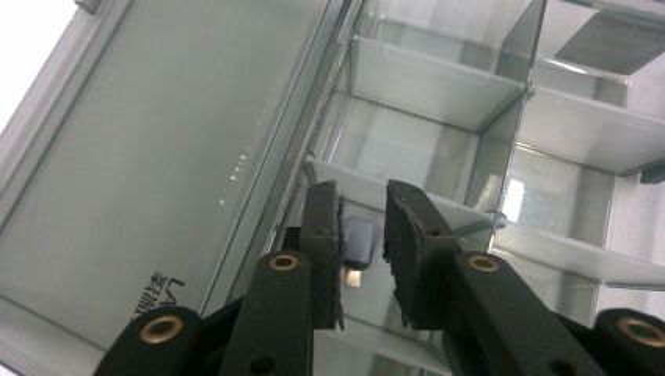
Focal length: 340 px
### the depth at the point at x=604, y=33? Round it.
~14 centimetres

### Is distance camera to the point at x=284, y=133 smaller than 7 centimetres?
no

### Could you check if the point at x=370, y=235 is closer to the camera than 20 centimetres?
yes

### Estimate depth: the point at x=188, y=144. Round it.
~16 centimetres

### Find the depth of the point at x=69, y=304. Round it.
~14 centimetres

### Find the depth of the point at x=270, y=83. Round it.
~16 centimetres

### Tell me if the point at x=635, y=18 is beyond 10 centimetres from the camera.
yes

